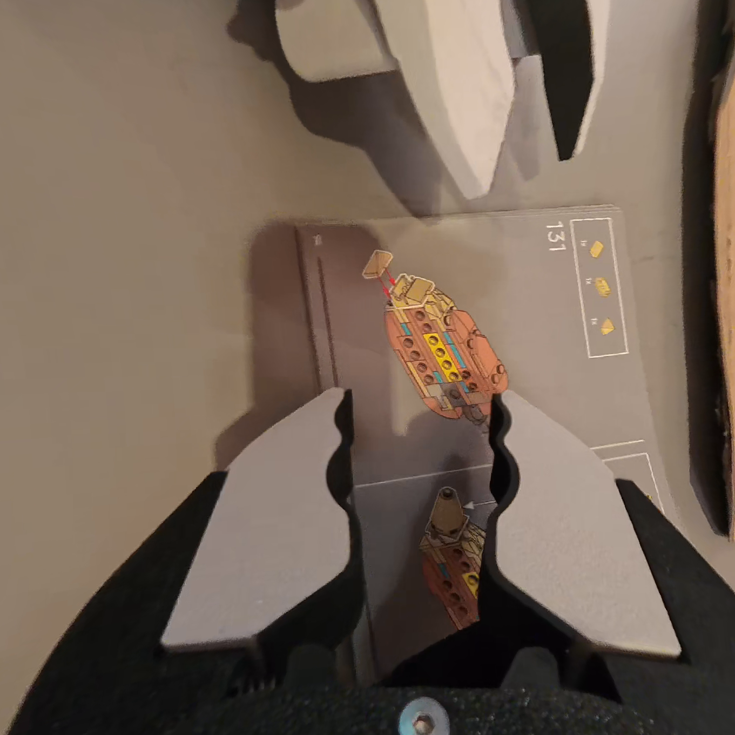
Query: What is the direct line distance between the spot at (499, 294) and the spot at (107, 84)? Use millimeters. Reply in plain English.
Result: Taking depth into account, the spot at (499, 294) and the spot at (107, 84) are 151mm apart.
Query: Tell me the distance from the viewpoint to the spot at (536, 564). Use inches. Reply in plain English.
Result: From the lens, the spot at (536, 564) is about 2.6in away.
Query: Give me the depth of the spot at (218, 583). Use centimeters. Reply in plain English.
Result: The camera sees the spot at (218, 583) at a depth of 6.9cm.
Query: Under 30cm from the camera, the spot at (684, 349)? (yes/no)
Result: Yes
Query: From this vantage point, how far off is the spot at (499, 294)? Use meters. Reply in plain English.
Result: The camera sees the spot at (499, 294) at a depth of 0.167m.
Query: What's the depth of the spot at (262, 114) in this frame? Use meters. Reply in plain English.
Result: Looking through the camera, the spot at (262, 114) is about 0.174m away.
